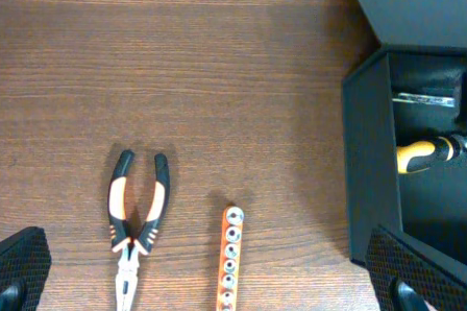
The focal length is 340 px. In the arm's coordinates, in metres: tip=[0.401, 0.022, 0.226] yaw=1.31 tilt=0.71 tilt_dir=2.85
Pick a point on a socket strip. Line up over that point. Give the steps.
Socket strip: at (231, 231)
Where the gripper would land: (202, 219)
Offset right in the image ≈ 0.027 m
Offset up in the image ≈ -0.009 m
Image right, in the arm's axes = (cos(yaw), sin(yaw)) = (cos(1.31), sin(1.31)) = (0.258, 0.966)
Image up, in the arm's axes = (-sin(yaw), cos(yaw)) = (-0.966, 0.258)
Move = offset right × image right + offset up × image up = 0.027 × (0.258, 0.966) + (-0.009) × (-0.966, 0.258) = (0.016, 0.024) m
New position = tip + move = (0.401, 0.022) + (0.016, 0.024) = (0.417, 0.046) m
Length of the move = √(0.016² + 0.024²) = 0.029 m
Lined up to begin with (within 0.02 m)? 0.029 ≥ 0.02, so no
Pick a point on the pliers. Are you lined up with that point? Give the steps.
Pliers: at (133, 246)
Where the gripper would land: (202, 219)
Offset right in the image ≈ -0.061 m
Offset up in the image ≈ -0.024 m
Image right, in the arm's axes = (cos(yaw), sin(yaw)) = (cos(1.31), sin(1.31)) = (0.258, 0.966)
Image up, in the arm's axes = (-sin(yaw), cos(yaw)) = (-0.966, 0.258)
Move = offset right × image right + offset up × image up = -0.061 × (0.258, 0.966) + (-0.024) × (-0.966, 0.258) = (0.007, -0.065) m
New position = tip + move = (0.401, 0.022) + (0.007, -0.065) = (0.408, -0.043) m
Length of the move = √(0.007² + (-0.065)²) = 0.065 m
Lined up (within 0.02 m)? 0.065 ≥ 0.02, so no
